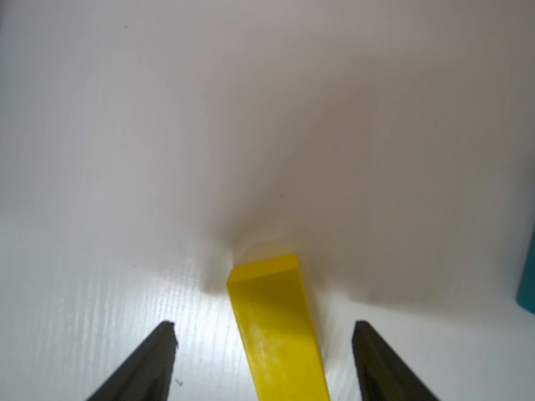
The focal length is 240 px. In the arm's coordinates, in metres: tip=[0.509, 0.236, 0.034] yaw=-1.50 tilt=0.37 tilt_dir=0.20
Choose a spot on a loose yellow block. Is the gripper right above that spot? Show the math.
Loose yellow block: pixel (276, 332)
Where the gripper would land: (261, 332)
Offset right in the picture ≈ 0.007 m
Offset up in the picture ≈ 0.001 m
Picture right, in the arm's axes = (cos(yaw), sin(yaw)) = (cos(-1.50), sin(-1.50)) = (0.071, -0.997)
Picture up, in the arm's axes = (-sin(yaw), cos(yaw)) = (0.997, 0.071)
Move = offset right × picture right + offset up × picture up = 0.007 × (0.071, -0.997) + 0.001 × (0.997, 0.071) = (0.001, -0.007) m
Target = tip + move = (0.509, 0.236) + (0.001, -0.007) = (0.510, 0.229) m
Distance to move = √(0.001² + (-0.007)²) = 0.007 m
Lined up (within 0.02 m)? 0.007 < 0.02, so yes
